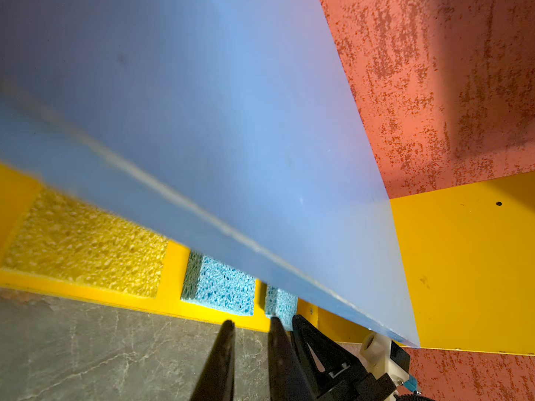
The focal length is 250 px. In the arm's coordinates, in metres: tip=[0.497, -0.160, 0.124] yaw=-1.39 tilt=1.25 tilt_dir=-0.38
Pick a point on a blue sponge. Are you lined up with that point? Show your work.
Blue sponge: at (219, 287)
Where the gripper would land if lowered vertically: (94, 328)
Error right in the image ≈ 0.075 m
Error up in the image ≈ 0.027 m
Image right, in the arm's axes = (cos(yaw), sin(yaw)) = (cos(-1.39), sin(-1.39)) = (0.180, -0.984)
Image up, in the arm's axes = (-sin(yaw), cos(yaw)) = (0.984, 0.180)
Move = error right × image right + error up × image up = 0.075 × (0.180, -0.984) + 0.027 × (0.984, 0.180) = (0.040, -0.069) m
Goal = tip + move = (0.497, -0.160) + (0.040, -0.069) = (0.537, -0.229) m
Length of the move = √(0.040² + (-0.069)²) = 0.080 m
Lined up (within 0.02 m)? 0.080 ≥ 0.02, so no
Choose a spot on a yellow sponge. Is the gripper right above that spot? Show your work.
Yellow sponge: at (75, 243)
Where the gripper would land if lowered vertically: (94, 328)
Error right in the image ≈ -0.034 m
Error up in the image ≈ 0.036 m
Image right, in the arm's axes = (cos(yaw), sin(yaw)) = (cos(-1.39), sin(-1.39)) = (0.180, -0.984)
Image up, in the arm's axes = (-sin(yaw), cos(yaw)) = (0.984, 0.180)
Move = error right × image right + error up × image up = -0.034 × (0.180, -0.984) + 0.036 × (0.984, 0.180) = (0.029, 0.040) m
Goal = tip + move = (0.497, -0.160) + (0.029, 0.040) = (0.526, -0.120) m
Length of the move = √(0.029² + 0.040²) = 0.049 m
Lined up (within 0.02 m)? 0.049 ≥ 0.02, so no
